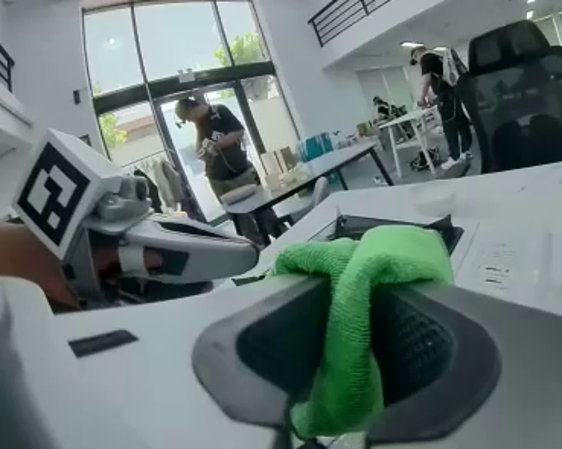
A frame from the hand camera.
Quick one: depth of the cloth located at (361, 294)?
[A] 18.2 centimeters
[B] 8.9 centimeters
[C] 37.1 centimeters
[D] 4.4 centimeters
[B] 8.9 centimeters

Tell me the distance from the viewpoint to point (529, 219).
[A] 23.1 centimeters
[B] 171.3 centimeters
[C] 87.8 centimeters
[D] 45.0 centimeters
[A] 23.1 centimeters

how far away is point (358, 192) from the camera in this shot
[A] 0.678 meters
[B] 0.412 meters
[A] 0.678 meters

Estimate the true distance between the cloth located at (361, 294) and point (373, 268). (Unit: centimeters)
1.1 centimeters

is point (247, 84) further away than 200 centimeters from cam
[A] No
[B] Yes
[B] Yes

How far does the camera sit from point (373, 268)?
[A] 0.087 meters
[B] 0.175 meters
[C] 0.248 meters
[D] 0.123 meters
[A] 0.087 meters

